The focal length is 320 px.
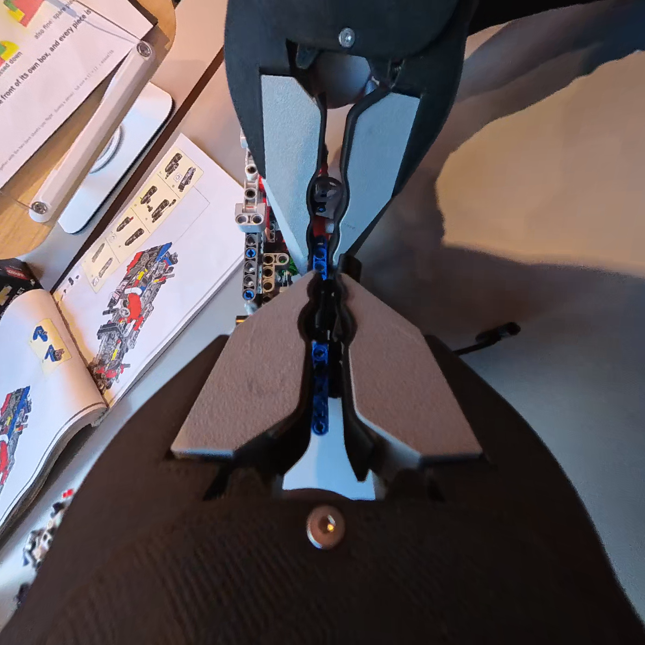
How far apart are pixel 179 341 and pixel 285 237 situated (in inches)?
7.59

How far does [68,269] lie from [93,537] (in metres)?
0.467

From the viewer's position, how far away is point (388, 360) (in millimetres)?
87

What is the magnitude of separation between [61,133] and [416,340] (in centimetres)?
41.1

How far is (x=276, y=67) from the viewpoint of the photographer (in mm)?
118

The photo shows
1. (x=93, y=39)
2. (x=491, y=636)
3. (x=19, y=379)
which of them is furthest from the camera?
(x=19, y=379)

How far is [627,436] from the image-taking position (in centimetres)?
17.0

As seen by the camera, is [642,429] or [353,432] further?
[642,429]

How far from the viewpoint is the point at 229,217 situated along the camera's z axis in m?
0.315

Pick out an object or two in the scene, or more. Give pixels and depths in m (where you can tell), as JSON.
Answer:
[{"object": "open instruction booklet", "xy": [136, 295], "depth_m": 0.339}, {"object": "blue beam", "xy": [319, 377]}, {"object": "printed sheet", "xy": [33, 30], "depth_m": 0.282}]

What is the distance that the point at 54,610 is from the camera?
48mm

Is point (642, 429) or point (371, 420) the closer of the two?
point (371, 420)

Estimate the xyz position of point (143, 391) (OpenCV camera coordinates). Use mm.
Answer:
(-171, 65, 313)

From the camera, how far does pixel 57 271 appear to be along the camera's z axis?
16.36 inches

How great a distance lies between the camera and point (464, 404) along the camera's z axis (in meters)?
0.075

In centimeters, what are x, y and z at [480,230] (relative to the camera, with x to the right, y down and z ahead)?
(11.4, -6.7, 22.0)

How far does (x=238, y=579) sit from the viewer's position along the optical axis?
0.047 m

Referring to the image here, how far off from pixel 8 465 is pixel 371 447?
44.0 centimetres
